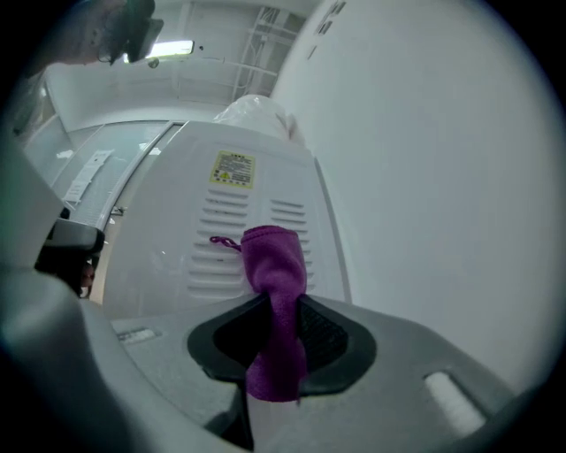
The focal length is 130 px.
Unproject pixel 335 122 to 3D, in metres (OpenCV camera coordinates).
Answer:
(0.111, -0.225, 0.232)

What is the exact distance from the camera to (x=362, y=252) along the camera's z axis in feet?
0.53

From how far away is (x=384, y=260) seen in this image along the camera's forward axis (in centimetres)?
13.2

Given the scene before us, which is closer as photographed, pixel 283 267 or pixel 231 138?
pixel 283 267

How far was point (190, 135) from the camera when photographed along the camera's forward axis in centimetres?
17.4

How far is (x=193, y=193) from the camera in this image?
139 millimetres

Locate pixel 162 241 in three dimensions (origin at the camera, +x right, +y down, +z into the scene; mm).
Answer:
(-121, 14, 105)

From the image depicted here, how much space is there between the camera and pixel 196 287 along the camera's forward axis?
0.338ft

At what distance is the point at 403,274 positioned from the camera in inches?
4.22

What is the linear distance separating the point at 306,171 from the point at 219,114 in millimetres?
379

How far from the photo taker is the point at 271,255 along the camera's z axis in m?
0.10

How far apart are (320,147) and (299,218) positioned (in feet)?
0.68

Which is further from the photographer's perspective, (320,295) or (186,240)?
(320,295)

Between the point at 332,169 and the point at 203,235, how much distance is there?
0.786 feet

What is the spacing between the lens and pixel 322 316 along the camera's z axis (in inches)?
2.67

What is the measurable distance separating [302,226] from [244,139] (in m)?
0.20

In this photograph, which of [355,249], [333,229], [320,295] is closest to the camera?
[320,295]
